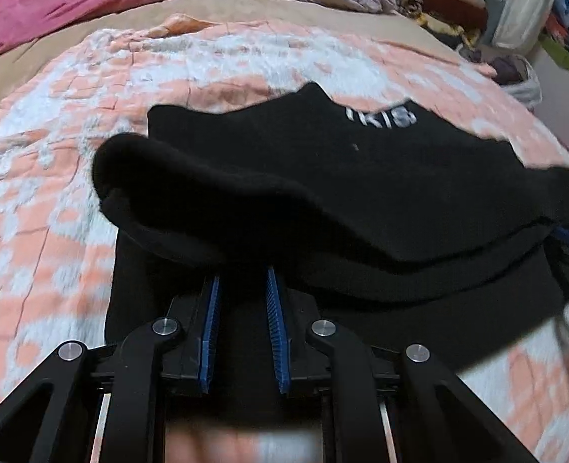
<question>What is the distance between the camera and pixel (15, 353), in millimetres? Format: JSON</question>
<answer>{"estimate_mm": 104}</answer>
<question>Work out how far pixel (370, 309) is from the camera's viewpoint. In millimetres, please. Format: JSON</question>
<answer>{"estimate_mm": 150}</answer>
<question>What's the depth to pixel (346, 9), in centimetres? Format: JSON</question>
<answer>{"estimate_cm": 74.5}</answer>
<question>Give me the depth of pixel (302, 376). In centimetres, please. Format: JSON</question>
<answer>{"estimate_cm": 6.6}</answer>
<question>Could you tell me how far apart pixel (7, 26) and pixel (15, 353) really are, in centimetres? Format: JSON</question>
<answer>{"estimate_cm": 70.2}</answer>
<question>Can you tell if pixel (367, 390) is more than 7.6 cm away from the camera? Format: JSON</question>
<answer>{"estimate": false}</answer>
